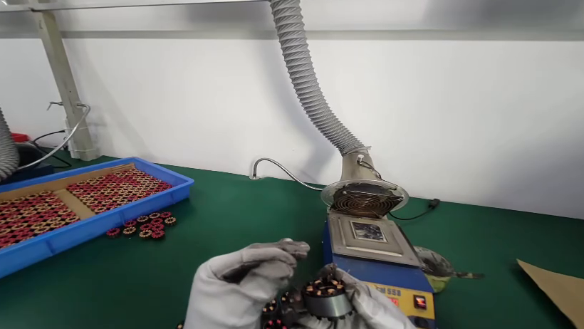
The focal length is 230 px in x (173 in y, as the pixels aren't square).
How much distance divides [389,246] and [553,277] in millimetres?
369

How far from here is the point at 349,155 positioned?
0.629m

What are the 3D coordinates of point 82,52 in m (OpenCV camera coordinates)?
(-0.805, -0.572, 0.728)

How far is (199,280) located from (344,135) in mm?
563

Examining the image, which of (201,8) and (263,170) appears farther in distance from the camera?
(263,170)

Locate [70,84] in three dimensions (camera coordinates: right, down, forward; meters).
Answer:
(-0.827, -0.396, 0.718)

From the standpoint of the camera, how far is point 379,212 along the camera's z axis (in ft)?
1.806

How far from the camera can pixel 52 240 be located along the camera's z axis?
1.376 ft

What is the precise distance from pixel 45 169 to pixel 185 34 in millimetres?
826

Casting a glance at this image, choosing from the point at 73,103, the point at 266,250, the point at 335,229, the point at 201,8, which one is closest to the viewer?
the point at 266,250

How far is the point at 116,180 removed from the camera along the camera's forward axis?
0.732 meters

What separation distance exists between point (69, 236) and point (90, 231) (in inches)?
1.43

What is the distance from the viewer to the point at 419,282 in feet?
1.326

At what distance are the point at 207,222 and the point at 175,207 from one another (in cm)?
13.9

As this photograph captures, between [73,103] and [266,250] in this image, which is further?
[73,103]

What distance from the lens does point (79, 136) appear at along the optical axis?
2.816 feet

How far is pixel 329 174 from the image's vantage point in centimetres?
88.3

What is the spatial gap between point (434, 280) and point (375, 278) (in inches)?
5.90

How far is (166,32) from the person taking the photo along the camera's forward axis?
25.66 inches

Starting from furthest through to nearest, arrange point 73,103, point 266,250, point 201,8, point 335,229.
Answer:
point 73,103
point 201,8
point 335,229
point 266,250

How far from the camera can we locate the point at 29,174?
0.706 metres

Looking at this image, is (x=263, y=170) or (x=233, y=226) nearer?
(x=233, y=226)

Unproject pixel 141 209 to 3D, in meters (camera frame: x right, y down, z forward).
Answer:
(-0.391, 0.155, 0.566)
